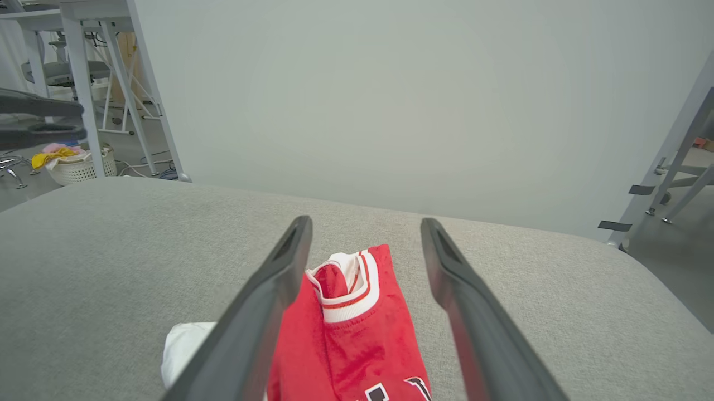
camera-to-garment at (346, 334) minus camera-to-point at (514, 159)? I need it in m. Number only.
-0.368

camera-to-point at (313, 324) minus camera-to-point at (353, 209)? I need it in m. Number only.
-0.244

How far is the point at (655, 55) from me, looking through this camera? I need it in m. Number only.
0.433

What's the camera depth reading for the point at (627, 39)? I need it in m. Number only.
0.435

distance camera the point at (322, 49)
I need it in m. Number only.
0.574

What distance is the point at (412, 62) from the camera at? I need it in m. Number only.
0.542

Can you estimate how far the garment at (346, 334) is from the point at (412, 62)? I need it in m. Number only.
0.516

